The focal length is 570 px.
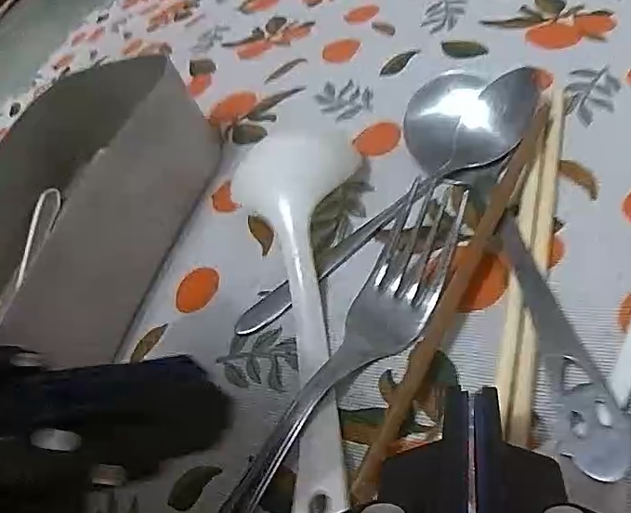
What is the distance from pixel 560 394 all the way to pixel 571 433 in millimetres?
12

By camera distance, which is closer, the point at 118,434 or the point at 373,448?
the point at 118,434

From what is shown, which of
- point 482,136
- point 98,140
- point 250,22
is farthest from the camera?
point 250,22

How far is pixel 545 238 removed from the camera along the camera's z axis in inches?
6.78

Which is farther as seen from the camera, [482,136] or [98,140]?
[98,140]

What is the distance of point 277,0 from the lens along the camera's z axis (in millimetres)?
372

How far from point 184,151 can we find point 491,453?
0.195 metres

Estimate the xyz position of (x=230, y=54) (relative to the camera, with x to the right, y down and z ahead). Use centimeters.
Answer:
(-5.8, -12.4, 34.2)

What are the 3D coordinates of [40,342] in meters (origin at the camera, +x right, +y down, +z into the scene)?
(-0.101, 0.029, 0.189)

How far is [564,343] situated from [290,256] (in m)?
0.100

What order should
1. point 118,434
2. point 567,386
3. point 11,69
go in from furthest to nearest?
point 11,69 > point 567,386 > point 118,434

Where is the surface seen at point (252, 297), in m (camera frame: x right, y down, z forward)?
(-0.023, 0.015, 0.209)

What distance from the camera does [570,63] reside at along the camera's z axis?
0.728 ft

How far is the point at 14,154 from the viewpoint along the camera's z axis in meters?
0.288

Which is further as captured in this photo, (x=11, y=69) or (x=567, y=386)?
(x=11, y=69)

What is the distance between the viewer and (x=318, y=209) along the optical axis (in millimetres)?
224

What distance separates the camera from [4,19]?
2.857ft

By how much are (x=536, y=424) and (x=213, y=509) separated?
101mm

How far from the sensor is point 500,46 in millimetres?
246

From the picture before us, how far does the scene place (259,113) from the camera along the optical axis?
284 millimetres

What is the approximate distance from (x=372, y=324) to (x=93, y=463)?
0.100 meters

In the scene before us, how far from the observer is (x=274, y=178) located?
221mm
